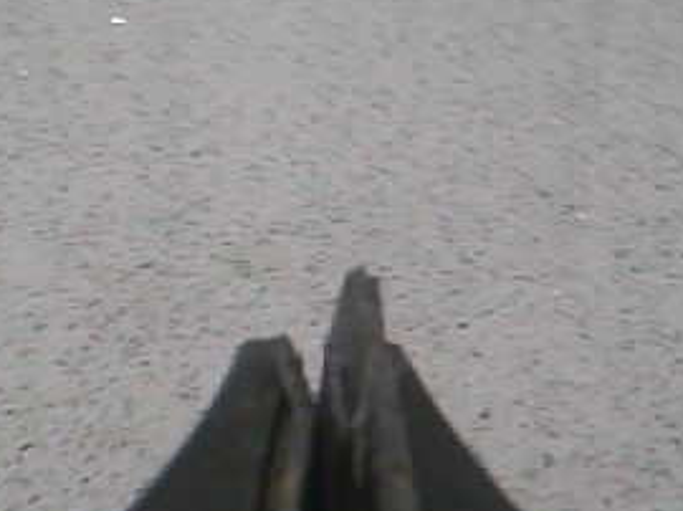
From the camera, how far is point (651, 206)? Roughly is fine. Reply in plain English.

The z-distance from the camera to point (651, 206) is 15 inches.

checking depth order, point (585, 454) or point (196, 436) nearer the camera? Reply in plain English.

Of point (585, 454) and point (196, 436), the lower depth value goes to point (196, 436).

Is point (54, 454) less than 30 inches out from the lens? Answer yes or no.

yes

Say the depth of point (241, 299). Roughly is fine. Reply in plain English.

Point (241, 299) lies at roughly 14 inches from the camera.

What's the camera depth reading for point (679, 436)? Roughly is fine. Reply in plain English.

Measured from the camera, point (679, 436) is 12 inches away.

